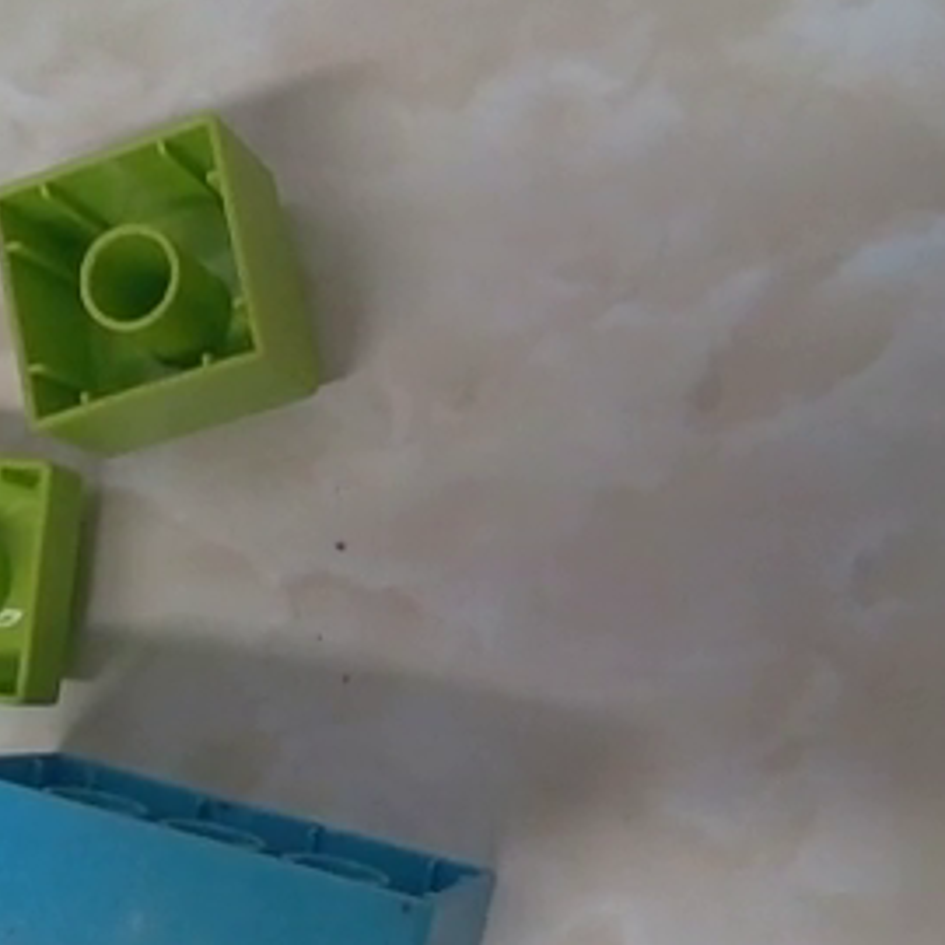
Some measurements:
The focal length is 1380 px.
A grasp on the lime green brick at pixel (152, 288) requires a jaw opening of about 1.4in.
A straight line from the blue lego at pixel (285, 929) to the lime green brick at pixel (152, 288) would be 3.3in long.
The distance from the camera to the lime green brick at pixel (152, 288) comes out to 6.9in.
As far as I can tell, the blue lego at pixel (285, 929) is 5.7in from the camera.
